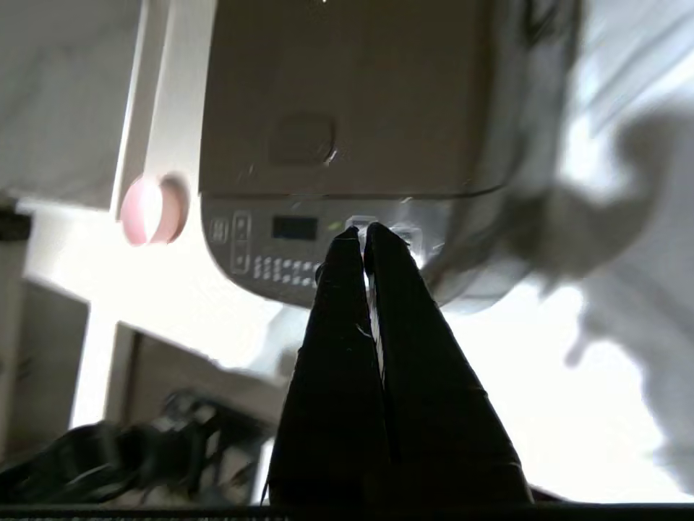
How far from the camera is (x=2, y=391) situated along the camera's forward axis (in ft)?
3.975

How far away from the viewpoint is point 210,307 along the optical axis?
2.288 feet

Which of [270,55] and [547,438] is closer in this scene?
[270,55]

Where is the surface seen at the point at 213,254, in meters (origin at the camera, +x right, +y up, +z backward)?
(-0.111, 0.006, -0.384)

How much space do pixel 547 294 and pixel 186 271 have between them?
541mm

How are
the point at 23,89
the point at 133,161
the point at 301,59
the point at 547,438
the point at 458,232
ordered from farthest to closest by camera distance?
the point at 133,161
the point at 23,89
the point at 547,438
the point at 301,59
the point at 458,232

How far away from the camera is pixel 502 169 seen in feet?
0.928

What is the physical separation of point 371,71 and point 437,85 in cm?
4.7

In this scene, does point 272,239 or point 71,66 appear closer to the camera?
point 272,239

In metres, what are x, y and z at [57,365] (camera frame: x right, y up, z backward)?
(-0.831, -0.299, -1.305)

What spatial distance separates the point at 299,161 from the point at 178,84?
57.2 centimetres

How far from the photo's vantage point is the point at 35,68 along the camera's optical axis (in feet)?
2.222

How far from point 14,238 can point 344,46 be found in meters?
1.194

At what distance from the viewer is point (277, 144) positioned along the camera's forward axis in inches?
13.20

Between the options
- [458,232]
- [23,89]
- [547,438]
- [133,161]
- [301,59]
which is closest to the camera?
[458,232]

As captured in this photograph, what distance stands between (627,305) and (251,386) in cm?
50.8

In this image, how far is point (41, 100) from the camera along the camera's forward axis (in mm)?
692

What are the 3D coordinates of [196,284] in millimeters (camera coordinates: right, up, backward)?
(-235, -36, -720)

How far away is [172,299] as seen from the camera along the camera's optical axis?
75.9 cm

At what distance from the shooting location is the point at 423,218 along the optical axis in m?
0.268

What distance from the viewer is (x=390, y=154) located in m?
0.280

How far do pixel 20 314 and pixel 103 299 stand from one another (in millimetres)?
506
